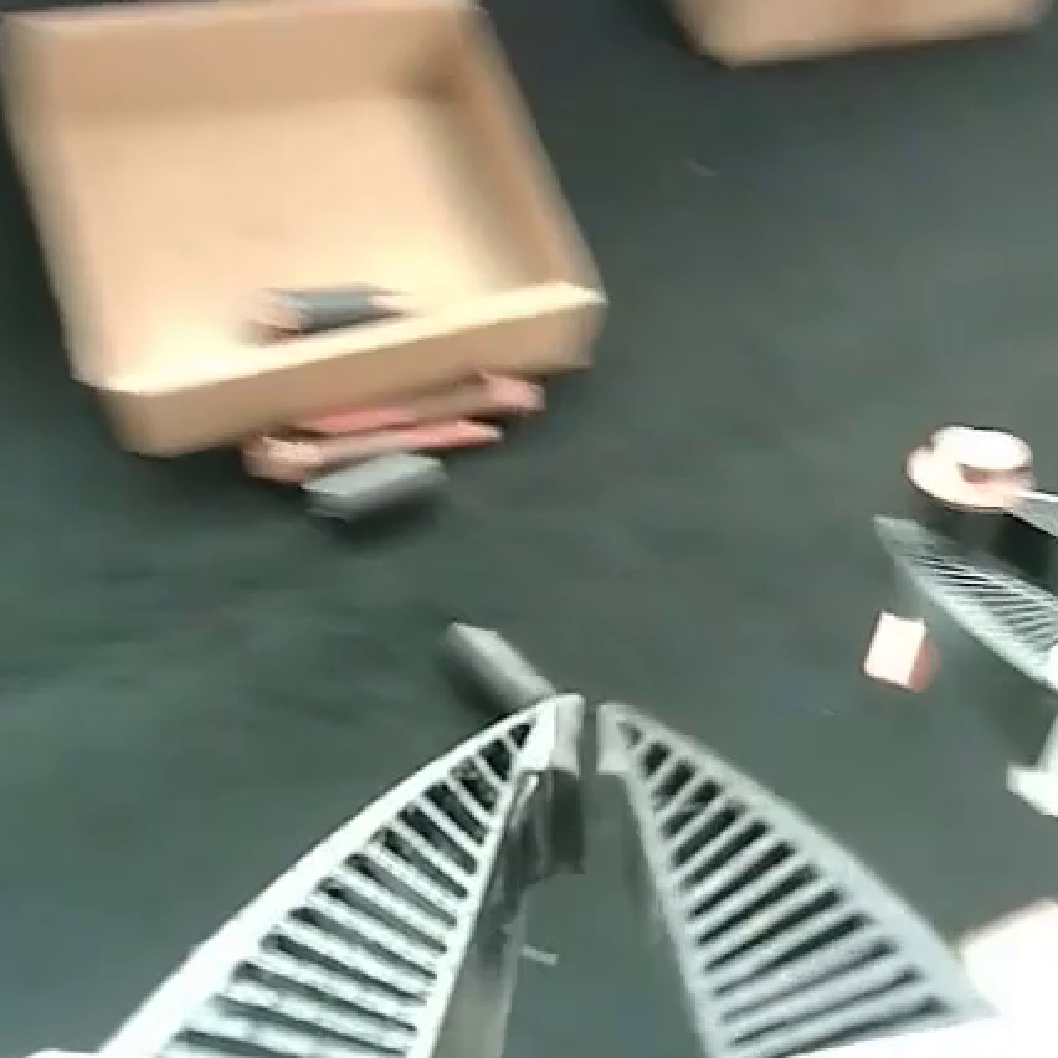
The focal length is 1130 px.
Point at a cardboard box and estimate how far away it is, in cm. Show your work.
Position in the image: (217, 155)
Endpoints: (44, 245), (534, 139)
Size in pixels = √((534 − 44)² + (245 − 139)²) = 501 px
Actual size ≈ 17.3 cm
Distance = focal length × actual size ÷ size in pixels = 1130 × 17.3 ÷ 501 = 39.0 cm
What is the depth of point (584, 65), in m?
0.474
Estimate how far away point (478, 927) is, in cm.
9.8
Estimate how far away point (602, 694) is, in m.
0.358
